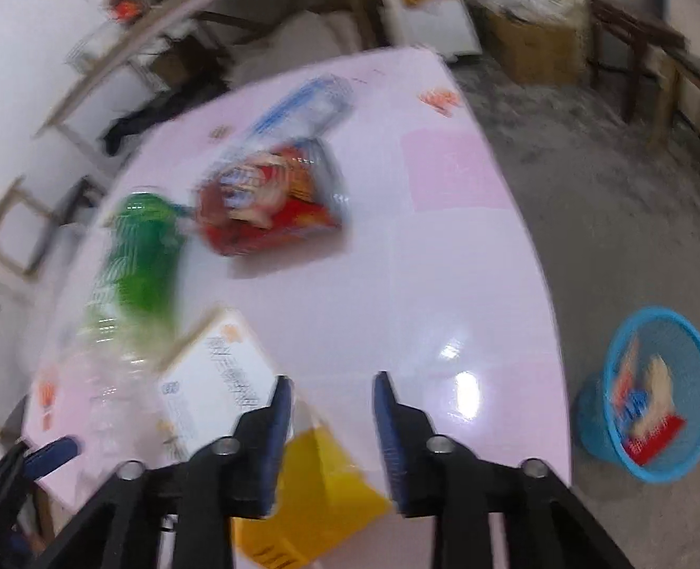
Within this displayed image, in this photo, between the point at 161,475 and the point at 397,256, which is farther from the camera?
the point at 397,256

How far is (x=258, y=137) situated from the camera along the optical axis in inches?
10.21

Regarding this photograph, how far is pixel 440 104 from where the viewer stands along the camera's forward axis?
272 mm

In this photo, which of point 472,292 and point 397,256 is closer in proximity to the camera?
point 472,292

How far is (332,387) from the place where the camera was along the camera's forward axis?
167 mm

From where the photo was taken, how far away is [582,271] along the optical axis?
61.4 centimetres

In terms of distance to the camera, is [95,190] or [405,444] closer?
[405,444]

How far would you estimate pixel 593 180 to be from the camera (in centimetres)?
71.3

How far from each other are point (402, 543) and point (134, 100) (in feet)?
5.807

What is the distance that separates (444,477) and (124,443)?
189 millimetres

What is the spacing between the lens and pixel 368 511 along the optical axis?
104mm

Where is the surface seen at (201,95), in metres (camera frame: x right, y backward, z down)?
(-0.503, -0.917, -0.674)

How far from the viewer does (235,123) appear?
1.316ft

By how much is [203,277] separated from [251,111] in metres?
0.293

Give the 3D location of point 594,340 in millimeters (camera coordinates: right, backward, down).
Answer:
(518, -534, 105)

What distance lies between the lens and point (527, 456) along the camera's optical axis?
11.9 cm

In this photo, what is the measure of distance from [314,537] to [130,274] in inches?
8.05
